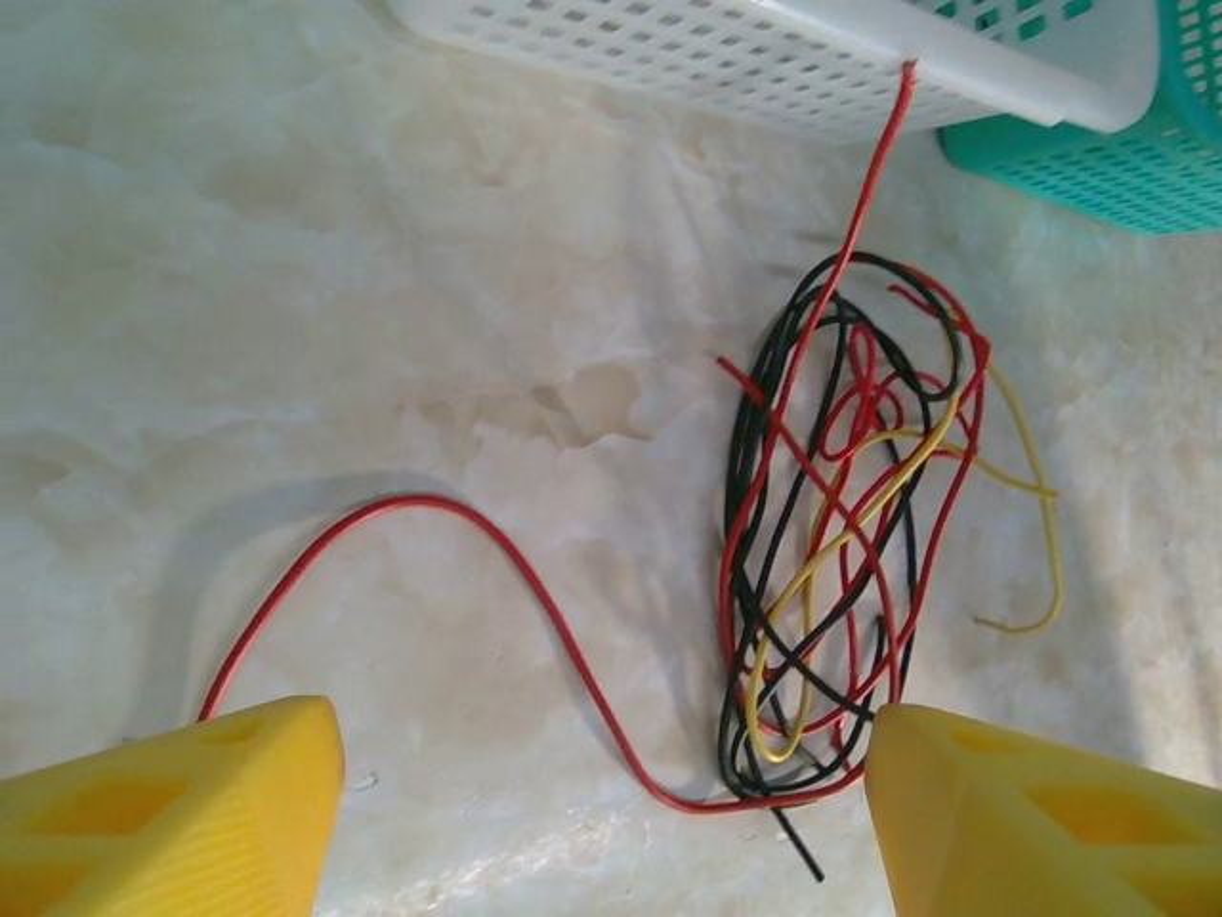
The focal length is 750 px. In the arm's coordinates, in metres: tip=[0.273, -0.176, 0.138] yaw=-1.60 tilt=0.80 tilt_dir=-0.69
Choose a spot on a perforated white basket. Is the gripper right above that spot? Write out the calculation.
Perforated white basket: pixel (762, 60)
Spot straight below the gripper: (348, 651)
Gap right in the image ≈ 0.092 m
Gap up in the image ≈ 0.169 m
Image right, in the arm's axes = (cos(yaw), sin(yaw)) = (cos(-1.60), sin(-1.60)) = (-0.029, -1.000)
Image up, in the arm's axes = (-sin(yaw), cos(yaw)) = (1.000, -0.029)
Move = gap right × image right + gap up × image up = 0.092 × (-0.029, -1.000) + 0.169 × (1.000, -0.029) = (0.166, -0.097) m
Goal = tip + move = (0.273, -0.176) + (0.166, -0.097) = (0.439, -0.273) m
Distance to move = √(0.166² + (-0.097)²) = 0.192 m
Lined up (within 0.02 m)? 0.192 ≥ 0.02, so no
